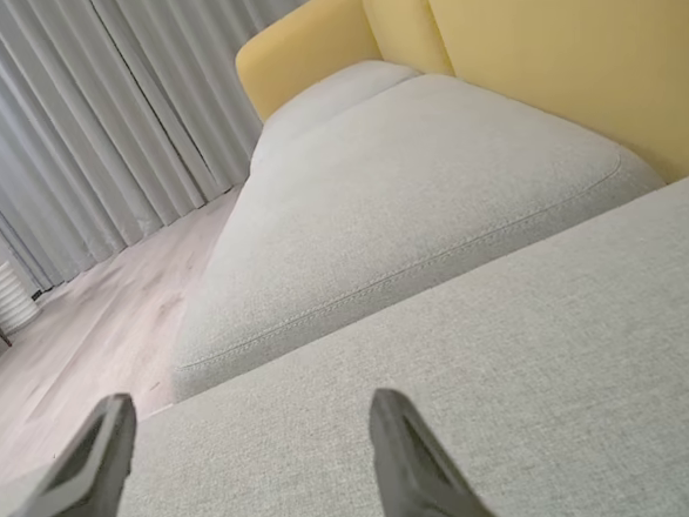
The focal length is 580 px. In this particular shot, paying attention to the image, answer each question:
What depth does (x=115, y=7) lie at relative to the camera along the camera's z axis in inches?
135.97

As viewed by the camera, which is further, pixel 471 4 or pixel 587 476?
pixel 471 4

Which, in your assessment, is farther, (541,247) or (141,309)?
(141,309)

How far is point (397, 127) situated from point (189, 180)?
9.587 feet

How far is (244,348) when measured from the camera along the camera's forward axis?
0.634 m

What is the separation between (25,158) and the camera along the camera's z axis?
3655 millimetres

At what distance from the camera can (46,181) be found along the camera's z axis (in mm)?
3710

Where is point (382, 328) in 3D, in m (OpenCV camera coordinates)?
(0.026, 0.050, 0.422)

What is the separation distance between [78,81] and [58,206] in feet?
2.626

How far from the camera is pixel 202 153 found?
3.731 metres

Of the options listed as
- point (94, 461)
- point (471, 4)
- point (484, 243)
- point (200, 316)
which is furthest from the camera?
point (471, 4)

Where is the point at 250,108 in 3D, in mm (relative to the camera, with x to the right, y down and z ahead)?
(-580, -899, 3679)

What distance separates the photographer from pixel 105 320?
243.1cm

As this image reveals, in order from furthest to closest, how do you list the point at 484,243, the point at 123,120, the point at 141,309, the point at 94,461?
the point at 123,120 > the point at 141,309 > the point at 484,243 > the point at 94,461

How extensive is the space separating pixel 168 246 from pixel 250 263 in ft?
8.346

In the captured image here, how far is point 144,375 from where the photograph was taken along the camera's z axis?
1.632 metres

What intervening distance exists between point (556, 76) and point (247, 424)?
72.6cm

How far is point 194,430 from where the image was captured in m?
0.397

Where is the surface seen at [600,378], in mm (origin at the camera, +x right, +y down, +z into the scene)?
(113, 55, 274)

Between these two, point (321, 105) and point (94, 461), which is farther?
point (321, 105)

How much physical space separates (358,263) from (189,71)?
10.804 feet

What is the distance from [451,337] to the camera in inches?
14.21

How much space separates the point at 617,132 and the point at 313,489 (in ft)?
2.085
